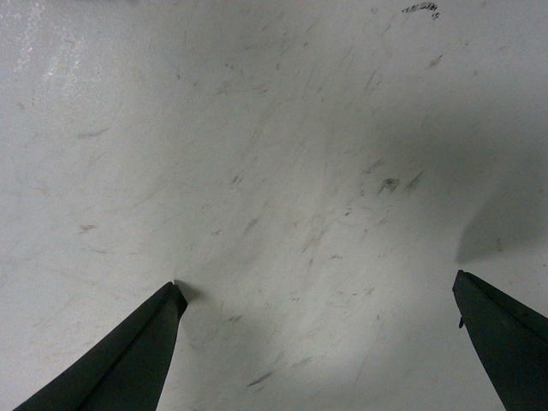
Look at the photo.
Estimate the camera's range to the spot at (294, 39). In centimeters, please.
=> 8.6 cm
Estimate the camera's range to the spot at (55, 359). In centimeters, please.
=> 10.5 cm
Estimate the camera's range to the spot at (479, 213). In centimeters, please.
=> 10.7 cm
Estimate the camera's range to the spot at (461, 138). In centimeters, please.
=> 9.9 cm
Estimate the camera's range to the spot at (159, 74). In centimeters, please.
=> 8.4 cm
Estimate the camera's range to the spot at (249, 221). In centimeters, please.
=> 9.9 cm
